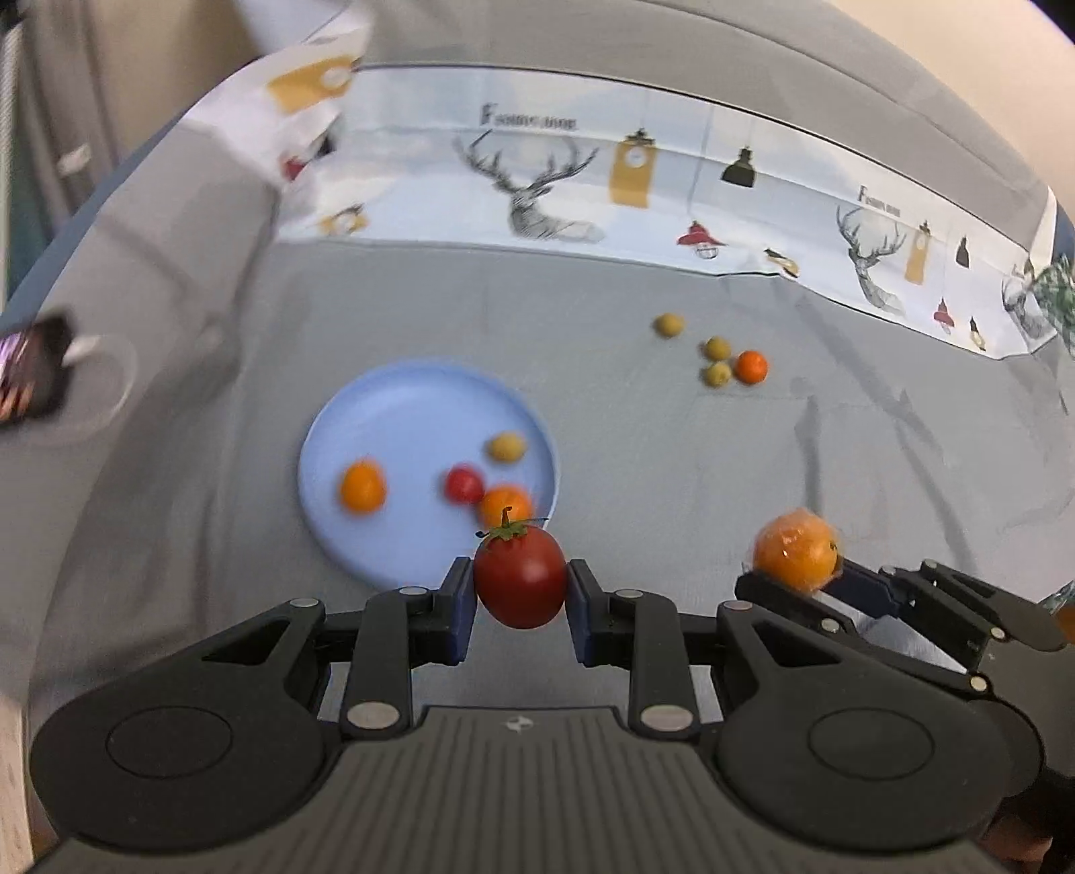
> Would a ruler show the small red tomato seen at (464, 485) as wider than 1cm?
yes
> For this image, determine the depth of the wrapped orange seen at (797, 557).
Its depth is about 0.183m.
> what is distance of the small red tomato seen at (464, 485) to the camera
Roughly 0.361m from the viewpoint.
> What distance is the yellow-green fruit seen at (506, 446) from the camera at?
About 0.388m.
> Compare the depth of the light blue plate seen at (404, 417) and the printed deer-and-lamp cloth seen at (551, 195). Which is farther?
Looks like the printed deer-and-lamp cloth.
